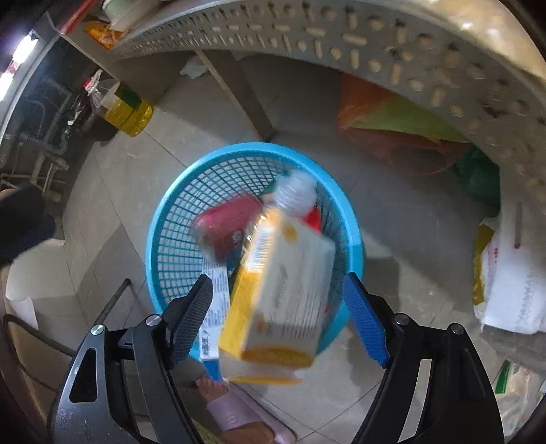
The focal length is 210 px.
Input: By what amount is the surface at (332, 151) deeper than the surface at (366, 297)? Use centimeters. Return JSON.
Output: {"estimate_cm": 35.2}
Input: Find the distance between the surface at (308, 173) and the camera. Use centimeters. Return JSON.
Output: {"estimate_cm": 21.5}
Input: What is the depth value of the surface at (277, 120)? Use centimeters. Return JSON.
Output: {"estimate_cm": 48.8}
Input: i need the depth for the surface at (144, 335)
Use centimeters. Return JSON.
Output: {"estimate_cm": 6.2}
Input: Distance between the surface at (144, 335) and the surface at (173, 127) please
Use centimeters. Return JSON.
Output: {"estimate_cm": 74.5}
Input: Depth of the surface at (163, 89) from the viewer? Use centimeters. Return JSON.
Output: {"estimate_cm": 65.3}
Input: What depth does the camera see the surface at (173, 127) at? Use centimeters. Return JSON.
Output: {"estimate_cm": 61.4}
